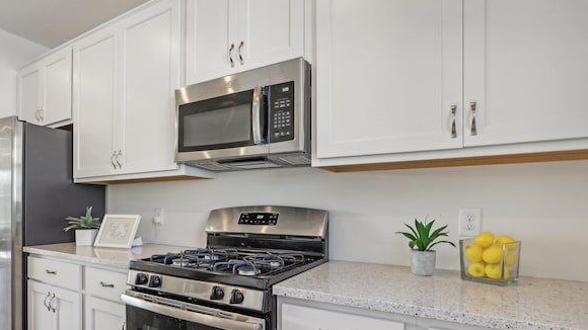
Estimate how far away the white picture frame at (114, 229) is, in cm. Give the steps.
Endpoints: (93, 245), (140, 215)
Actual size ~ 38.4 cm
Size in the image = sqrt((140 - 93)**2 + (245 - 215)**2) = 56 px
Focal length ~ 340 px
Distance from the camera = focal length * actual size / size in the image = 340 * 38.4 / 56 = 233.1 cm
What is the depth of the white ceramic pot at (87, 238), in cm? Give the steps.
Endpoints: (74, 232), (98, 232)
Actual size ~ 16.6 cm
Size in the image = 98 - 74 = 24 px
Distance from the camera = focal length * actual size / size in the image = 340 * 16.6 / 24 = 235.2 cm
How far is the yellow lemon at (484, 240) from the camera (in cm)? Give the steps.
Endpoints: (473, 240), (494, 240)
Actual size ~ 7.8 cm
Size in the image = 494 - 473 = 21 px
Distance from the camera = focal length * actual size / size in the image = 340 * 7.8 / 21 = 126.3 cm
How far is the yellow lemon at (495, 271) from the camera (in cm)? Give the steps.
Endpoints: (484, 271), (509, 271)
Actual size ~ 8.9 cm
Size in the image = 509 - 484 = 25 px
Distance from the camera = focal length * actual size / size in the image = 340 * 8.9 / 25 = 121.0 cm
